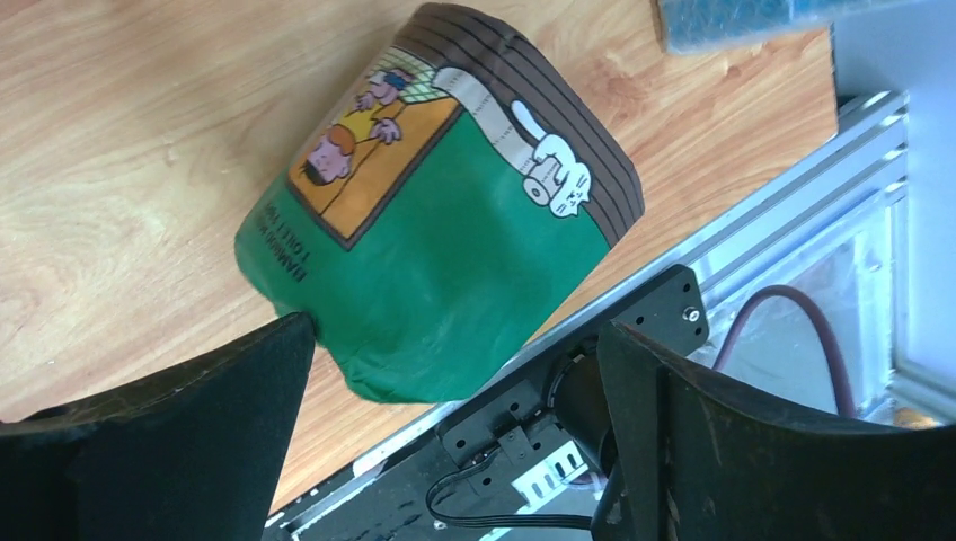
Does the green-wrapped paper towel roll measure wider than 200 millimetres across? Answer yes or no. Answer: no
What's the camera's distance to the green-wrapped paper towel roll in mm? Reply in plain English. Answer: The estimated depth of the green-wrapped paper towel roll from the camera is 143 millimetres.
